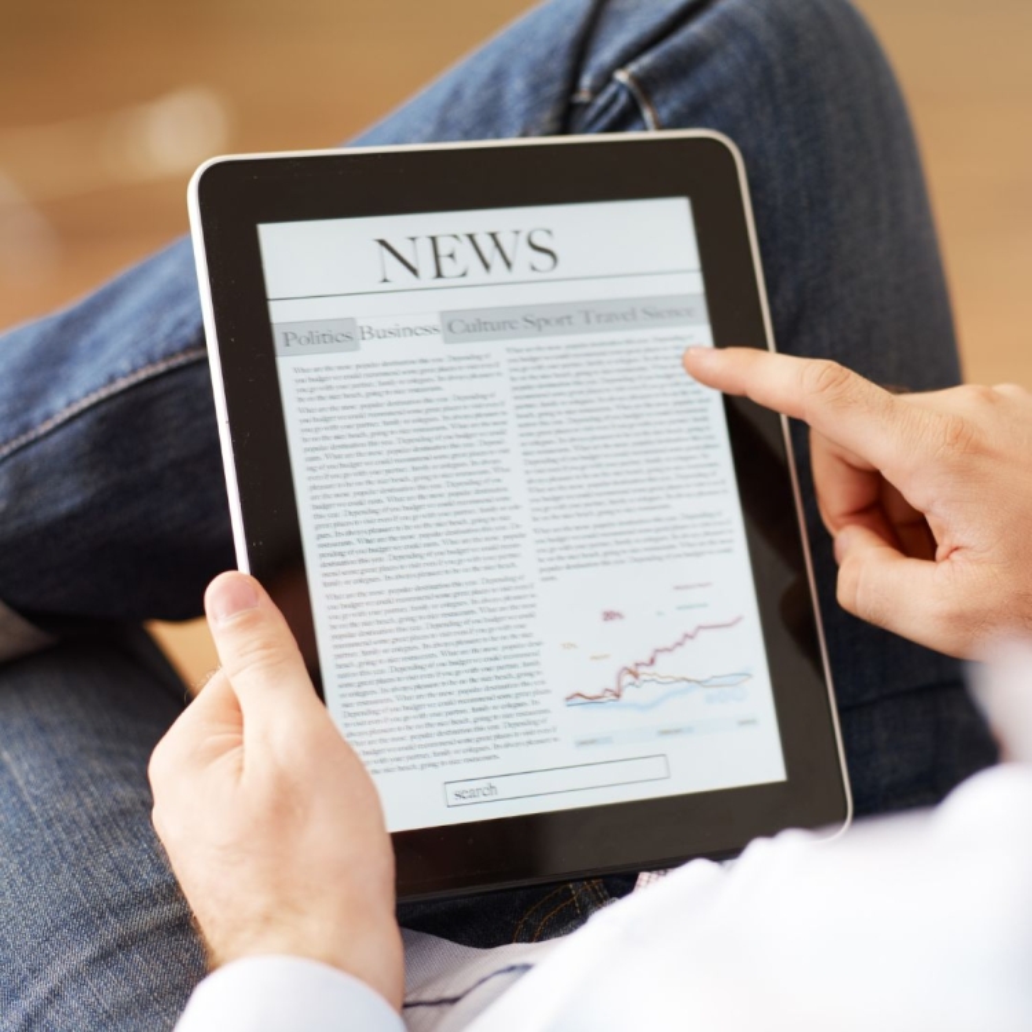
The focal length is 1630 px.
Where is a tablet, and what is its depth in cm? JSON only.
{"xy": [520, 496], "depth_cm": 51.4}
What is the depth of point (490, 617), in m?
0.506
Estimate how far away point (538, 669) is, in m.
0.507
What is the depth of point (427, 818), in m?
0.492
